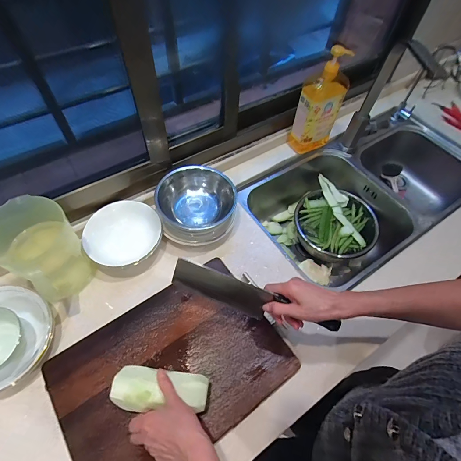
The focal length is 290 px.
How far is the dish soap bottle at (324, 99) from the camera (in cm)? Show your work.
Edge pixels: (341, 45), (298, 153)
Real span ≈ 32.6 cm
Span in the image = √((341 − 298)² + (153 − 45)²) = 116 px
Distance from the camera = focal length × real span / span in the image = 290 × 32.6 / 116 = 81.5 cm
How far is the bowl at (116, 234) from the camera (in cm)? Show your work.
Edge pixels: (81, 234), (162, 234)
Real span ≈ 19.0 cm
Span in the image = 162 − 81 = 81 px
Distance from the camera = focal length × real span / span in the image = 290 × 19.0 / 81 = 68.0 cm
